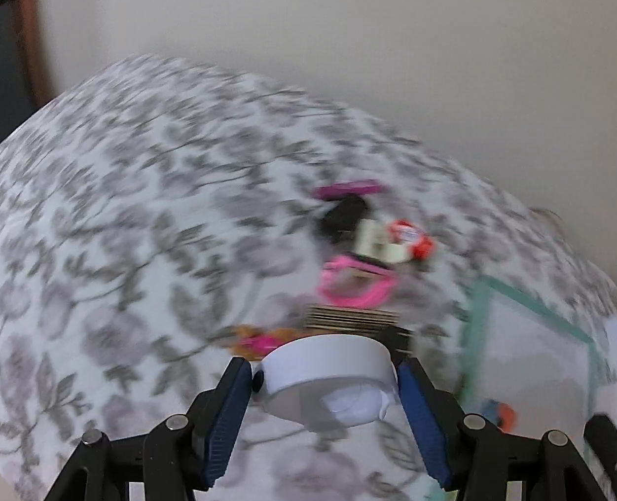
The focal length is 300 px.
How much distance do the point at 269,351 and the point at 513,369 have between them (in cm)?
26.5

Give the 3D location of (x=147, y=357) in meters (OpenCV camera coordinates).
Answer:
(-0.137, 0.085, 0.216)

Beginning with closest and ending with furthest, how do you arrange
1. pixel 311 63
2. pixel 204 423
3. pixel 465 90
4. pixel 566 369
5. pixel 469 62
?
pixel 204 423, pixel 566 369, pixel 469 62, pixel 465 90, pixel 311 63

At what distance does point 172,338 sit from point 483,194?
1.508 ft

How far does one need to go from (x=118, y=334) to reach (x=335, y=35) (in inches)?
20.58

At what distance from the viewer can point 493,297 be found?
301 millimetres

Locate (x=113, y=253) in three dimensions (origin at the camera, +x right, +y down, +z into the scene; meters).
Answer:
(-0.198, -0.003, 0.262)

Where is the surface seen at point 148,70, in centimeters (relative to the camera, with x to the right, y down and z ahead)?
(-33.8, -39.1, 49.5)

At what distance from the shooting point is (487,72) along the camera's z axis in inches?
13.79

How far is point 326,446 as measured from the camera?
0.202 meters

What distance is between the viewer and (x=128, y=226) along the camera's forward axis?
11.12 inches

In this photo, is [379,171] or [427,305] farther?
[379,171]

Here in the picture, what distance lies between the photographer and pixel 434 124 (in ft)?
1.485

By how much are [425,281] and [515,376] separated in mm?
153

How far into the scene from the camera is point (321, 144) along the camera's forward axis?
15.81 inches

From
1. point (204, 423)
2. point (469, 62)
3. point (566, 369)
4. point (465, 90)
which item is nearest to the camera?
point (204, 423)

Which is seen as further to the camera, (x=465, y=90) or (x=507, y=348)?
(x=465, y=90)

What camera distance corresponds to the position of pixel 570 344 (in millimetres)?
287

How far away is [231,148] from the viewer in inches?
14.63

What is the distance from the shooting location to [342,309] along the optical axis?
251 millimetres

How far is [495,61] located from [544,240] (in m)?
0.303

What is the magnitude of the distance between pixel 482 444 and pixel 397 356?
14.8cm

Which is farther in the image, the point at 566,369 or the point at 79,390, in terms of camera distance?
the point at 566,369
